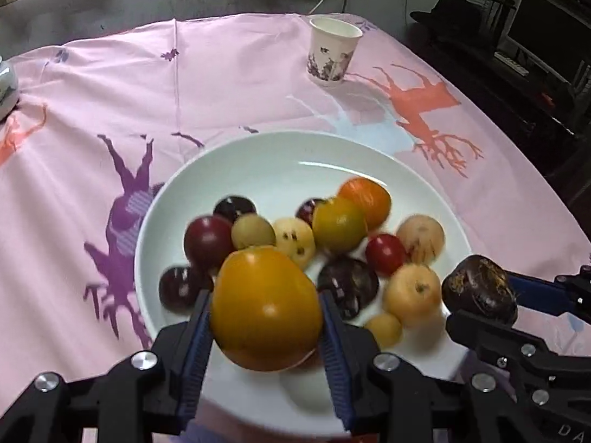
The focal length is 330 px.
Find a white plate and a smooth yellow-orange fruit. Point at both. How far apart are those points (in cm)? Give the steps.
White plate: at (283, 168), depth: about 30.1 cm
Smooth yellow-orange fruit: at (265, 310), depth: about 9.5 cm
Gap in the image plane: about 7.1 cm
Depth gap = 30.1 - 9.5 = 20.6 cm
Total distance = sqrt(gap in the image plane^2 + depth gap^2) = sqrt(7.1^2 + 20.6^2) = 21.8 cm
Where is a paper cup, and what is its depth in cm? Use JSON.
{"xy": [334, 39], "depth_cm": 37.2}
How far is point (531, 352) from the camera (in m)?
0.09
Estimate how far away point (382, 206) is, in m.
0.25
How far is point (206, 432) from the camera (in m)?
0.17
